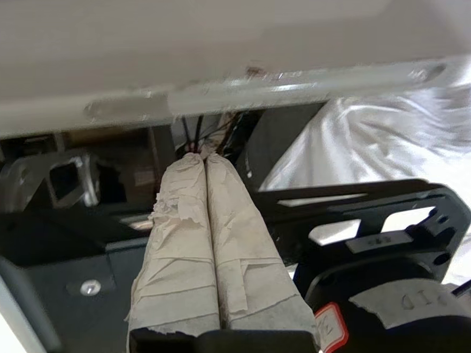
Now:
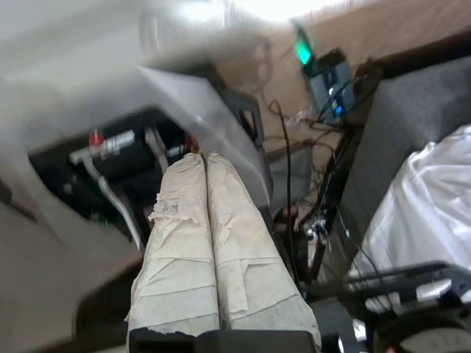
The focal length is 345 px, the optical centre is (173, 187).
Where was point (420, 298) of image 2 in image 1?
[389, 230]
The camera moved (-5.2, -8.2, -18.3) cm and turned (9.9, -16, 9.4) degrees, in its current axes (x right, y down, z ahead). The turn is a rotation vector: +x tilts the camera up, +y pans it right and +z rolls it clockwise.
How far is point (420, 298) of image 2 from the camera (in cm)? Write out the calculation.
Same point in image 1: (389, 230)
Lens distortion: small
Without the rotation = (389, 230) rotated by (-9.9, 16, -9.4) degrees = (580, 256)
Shift in x = 580 − 420 = 160 px
Pixels from centre = 580 − 173 = 407 px
Depth = (focal length × move right − pixels from centre × move ahead) ÷ shift = (345 × (-5.2) − 407 × (-18.3)) ÷ 160 = (-1794 − (-7448.1)) ÷ 160 = 5654.1 ÷ 160 = 35.3 cm
